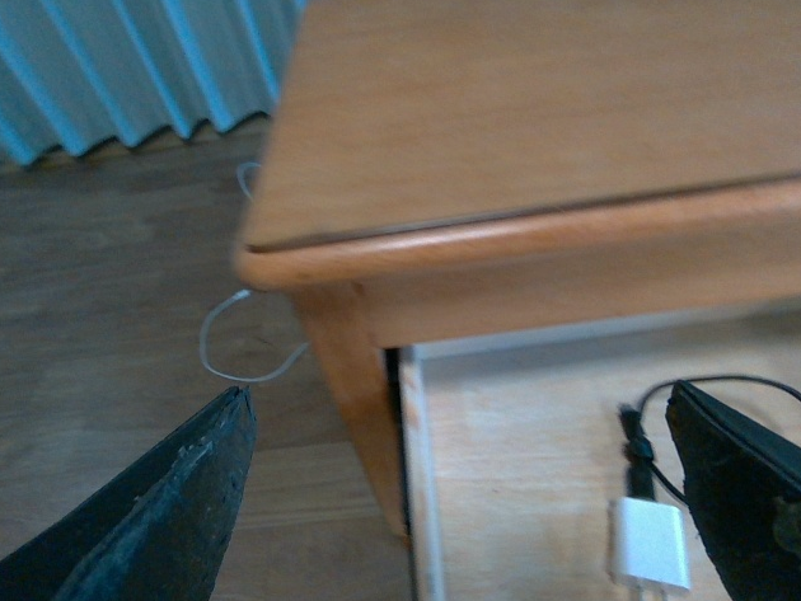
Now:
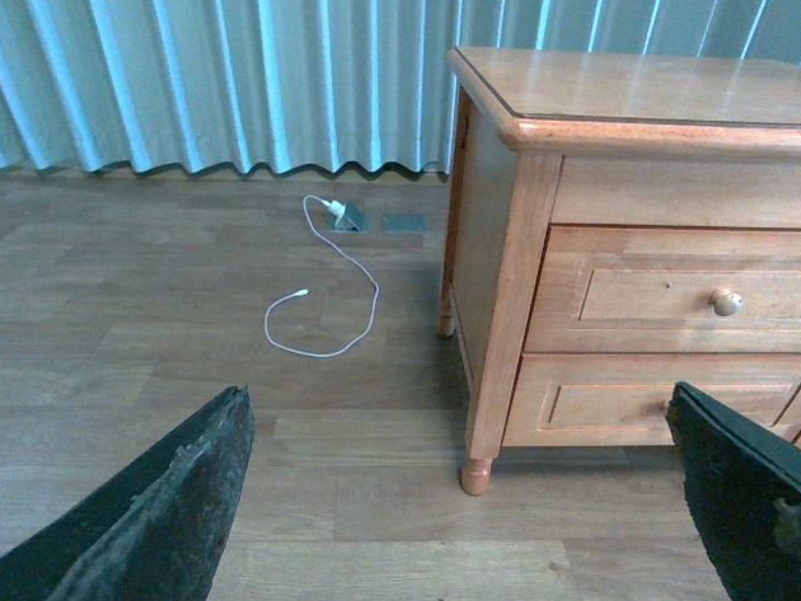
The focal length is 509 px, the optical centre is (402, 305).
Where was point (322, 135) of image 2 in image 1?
[259, 79]
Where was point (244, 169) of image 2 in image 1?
[183, 133]
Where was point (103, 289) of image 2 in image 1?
[37, 319]
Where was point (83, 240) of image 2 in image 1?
[19, 257]
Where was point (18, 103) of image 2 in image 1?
out of view
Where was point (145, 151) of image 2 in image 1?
[75, 132]
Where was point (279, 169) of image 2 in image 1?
[220, 126]
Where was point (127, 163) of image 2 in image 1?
[60, 147]
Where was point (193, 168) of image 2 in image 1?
[130, 141]
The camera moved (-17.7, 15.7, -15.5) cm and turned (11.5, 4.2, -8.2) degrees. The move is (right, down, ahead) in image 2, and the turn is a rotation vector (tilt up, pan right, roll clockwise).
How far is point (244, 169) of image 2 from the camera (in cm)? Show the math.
Match in image 1: (183, 133)
Lens distortion: small
Corrected for the turn = (183, 133) rotated by (-11.5, -4.2, 8.2) degrees = (170, 206)
Parallax in x = 170 - 244 = -74 px
Pixels from centre = 170 - 402 = -232 px
Depth = (focal length * move right - pixels from centre * move ahead) / parallax = (509 * (-17.7) - (-232) * (-15.5)) / (-74) = (-9009.3 - 3596) / (-74) = -12605.3 / (-74) = 170.3 cm
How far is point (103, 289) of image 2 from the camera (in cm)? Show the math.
Match in image 1: (37, 319)
Lens distortion: small
Corrected for the turn = (37, 319) rotated by (-11.5, -4.2, 8.2) degrees = (-35, 367)
Parallax in x = -35 - 103 = -138 px
Pixels from centre = -35 - 402 = -437 px
Depth = (focal length * move right - pixels from centre * move ahead) / parallax = (509 * (-17.7) - (-437) * (-15.5)) / (-138) = (-9009.3 - 6773.5) / (-138) = -15782.8 / (-138) = 114.4 cm
